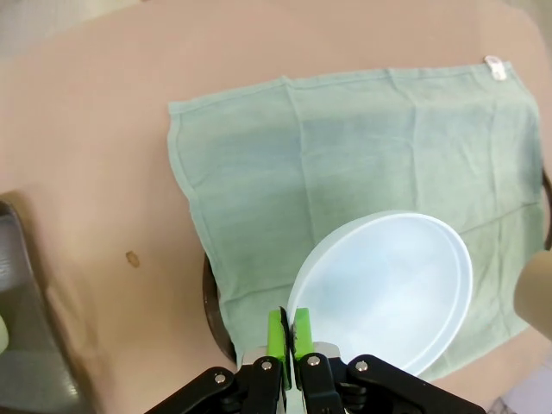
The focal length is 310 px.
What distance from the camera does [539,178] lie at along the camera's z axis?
0.325m

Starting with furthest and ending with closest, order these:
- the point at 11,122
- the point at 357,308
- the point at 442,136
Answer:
the point at 442,136 > the point at 11,122 > the point at 357,308

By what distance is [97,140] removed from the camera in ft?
0.778

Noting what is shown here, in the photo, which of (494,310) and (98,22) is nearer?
(98,22)

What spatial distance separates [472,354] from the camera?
1.110 ft

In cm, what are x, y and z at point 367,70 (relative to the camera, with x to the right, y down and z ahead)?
(9.6, -14.2, 27.9)

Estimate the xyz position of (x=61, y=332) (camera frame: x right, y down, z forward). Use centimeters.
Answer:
(-21.0, 11.9, 24.8)

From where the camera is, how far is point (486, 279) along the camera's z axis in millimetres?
328

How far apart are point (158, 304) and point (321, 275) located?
0.177 metres

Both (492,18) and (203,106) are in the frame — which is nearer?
(203,106)

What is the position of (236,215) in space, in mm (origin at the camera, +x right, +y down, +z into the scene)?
(-29, 1, 258)

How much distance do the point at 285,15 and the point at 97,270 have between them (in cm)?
29.5

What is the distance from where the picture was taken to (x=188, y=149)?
0.827ft

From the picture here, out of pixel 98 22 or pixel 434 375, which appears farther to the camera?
pixel 434 375

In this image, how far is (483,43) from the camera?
0.307m

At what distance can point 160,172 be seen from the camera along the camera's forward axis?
0.252 m

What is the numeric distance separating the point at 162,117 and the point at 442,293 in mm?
248

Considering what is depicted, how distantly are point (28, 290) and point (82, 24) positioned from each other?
0.847 feet

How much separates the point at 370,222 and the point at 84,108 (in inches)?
9.76

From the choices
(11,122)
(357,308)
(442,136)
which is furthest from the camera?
(442,136)

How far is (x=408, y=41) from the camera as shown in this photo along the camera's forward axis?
0.285 m

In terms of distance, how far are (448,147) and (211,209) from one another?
0.250m

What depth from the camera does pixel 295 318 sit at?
13.2 cm
